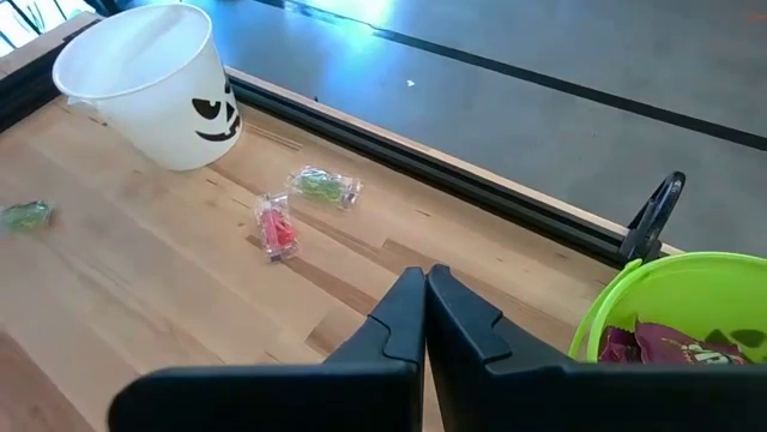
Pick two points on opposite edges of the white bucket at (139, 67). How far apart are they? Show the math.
Actual size ~ 11.6 cm
Edges: (96, 109), (223, 70)
Apparent size = sqrt((223 - 96)**2 + (109 - 70)**2) = 133 px
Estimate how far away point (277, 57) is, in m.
2.092
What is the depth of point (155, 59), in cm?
42.7
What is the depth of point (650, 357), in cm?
21.7
